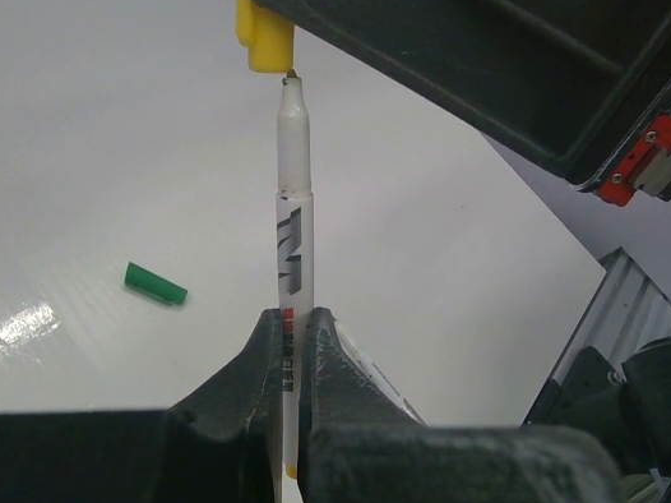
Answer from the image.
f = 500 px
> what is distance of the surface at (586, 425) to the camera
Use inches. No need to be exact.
16 inches
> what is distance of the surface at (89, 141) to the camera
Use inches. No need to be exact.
14 inches
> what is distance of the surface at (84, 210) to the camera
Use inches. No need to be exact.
13 inches
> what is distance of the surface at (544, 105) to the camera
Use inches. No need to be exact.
4 inches
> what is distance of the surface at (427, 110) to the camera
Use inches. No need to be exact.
23 inches
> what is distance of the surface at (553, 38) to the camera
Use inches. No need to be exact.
4 inches
